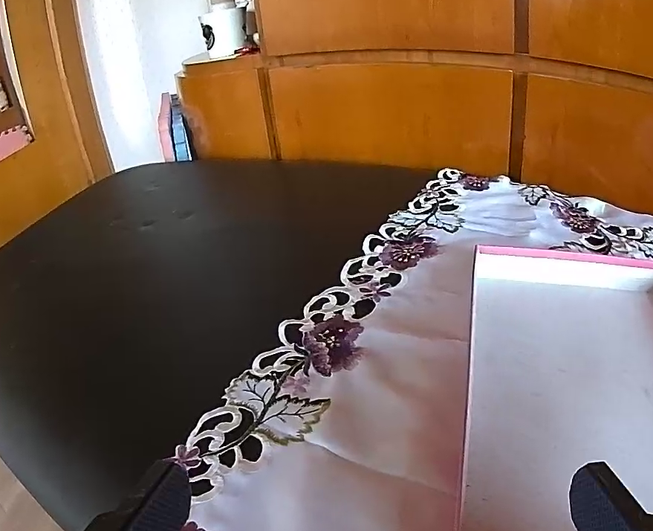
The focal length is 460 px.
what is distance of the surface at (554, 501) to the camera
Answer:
Around 19 cm
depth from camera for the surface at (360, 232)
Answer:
Around 47 cm
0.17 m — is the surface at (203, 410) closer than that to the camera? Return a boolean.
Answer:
False
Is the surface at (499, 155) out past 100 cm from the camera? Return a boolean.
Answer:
False
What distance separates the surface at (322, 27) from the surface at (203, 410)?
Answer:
Around 54 cm
